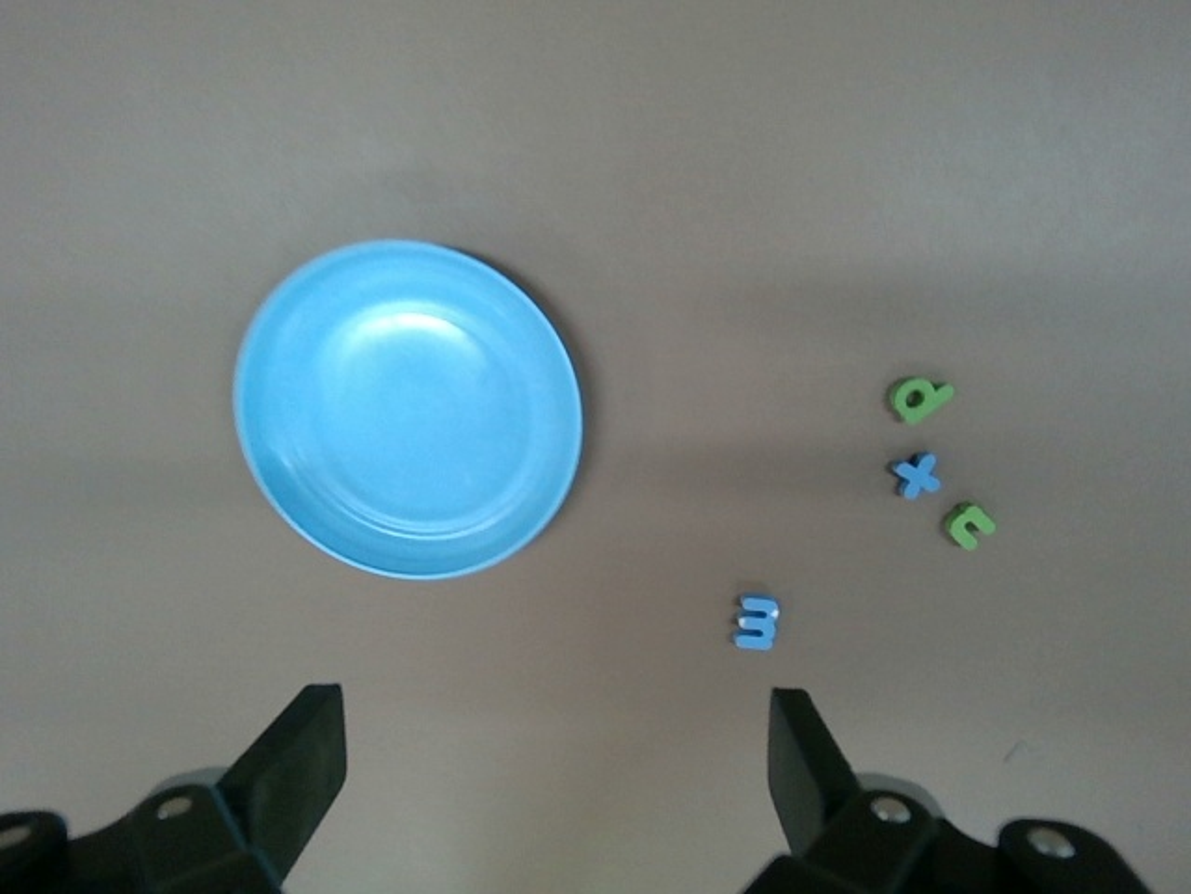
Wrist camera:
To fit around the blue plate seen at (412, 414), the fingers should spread twenty centimetres.
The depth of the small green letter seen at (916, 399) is forty-three centimetres.
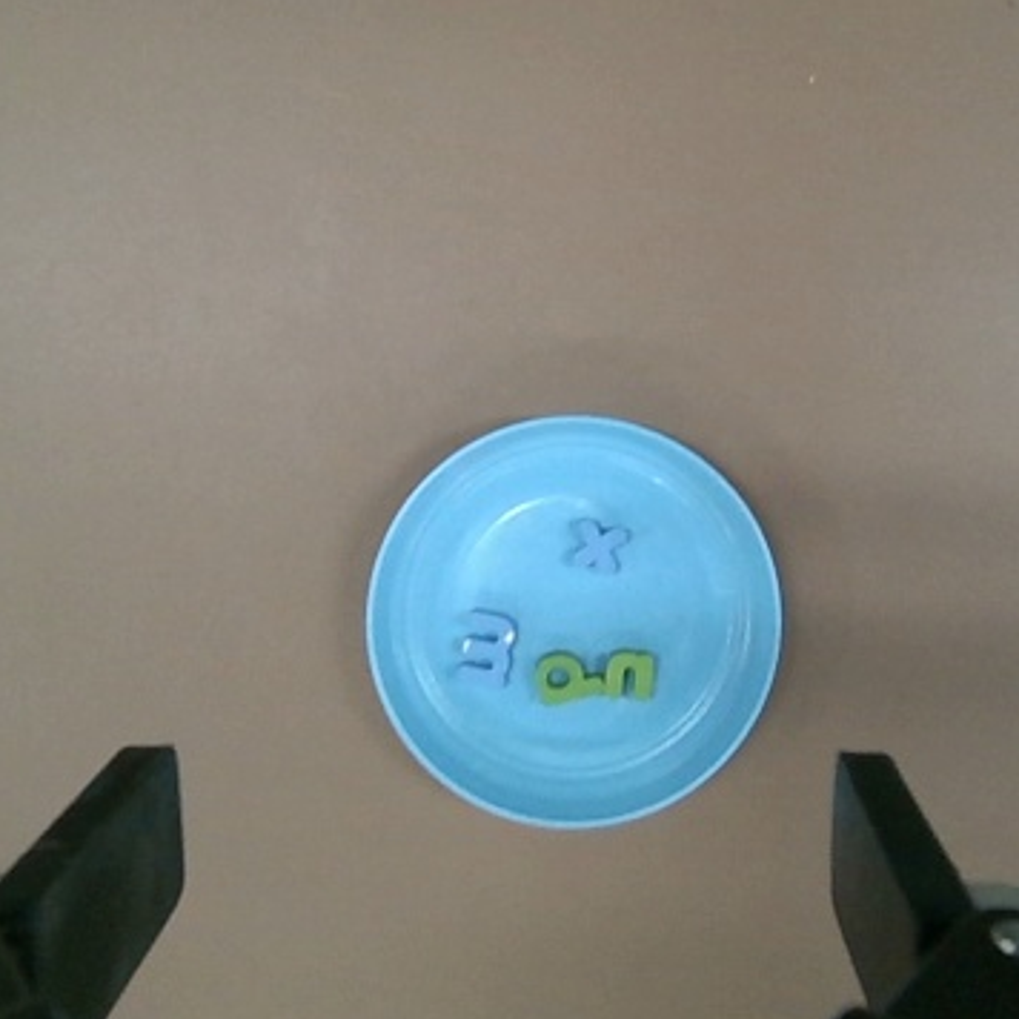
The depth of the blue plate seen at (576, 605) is fifty-six centimetres.
